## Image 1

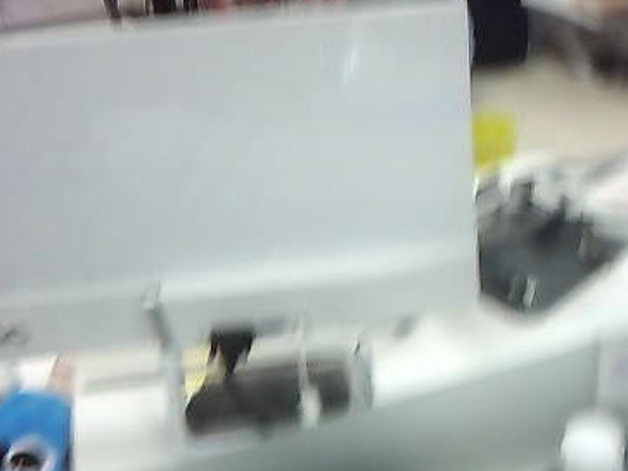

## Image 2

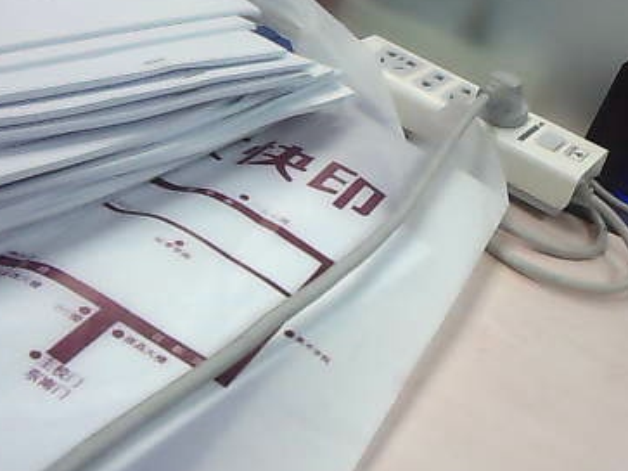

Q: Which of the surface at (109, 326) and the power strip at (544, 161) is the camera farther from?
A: the power strip at (544, 161)
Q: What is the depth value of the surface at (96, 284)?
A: 0.297 m
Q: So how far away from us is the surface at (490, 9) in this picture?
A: 0.653 m
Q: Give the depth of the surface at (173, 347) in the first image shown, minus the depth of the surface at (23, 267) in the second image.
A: 0.493 m
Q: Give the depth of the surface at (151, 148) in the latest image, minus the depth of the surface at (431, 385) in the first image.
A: -0.303 m
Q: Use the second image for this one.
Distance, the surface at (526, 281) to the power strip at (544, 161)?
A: 0.092 m
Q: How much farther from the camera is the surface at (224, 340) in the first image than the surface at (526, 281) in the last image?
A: 0.331 m
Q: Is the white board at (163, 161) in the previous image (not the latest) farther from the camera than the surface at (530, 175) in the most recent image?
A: yes
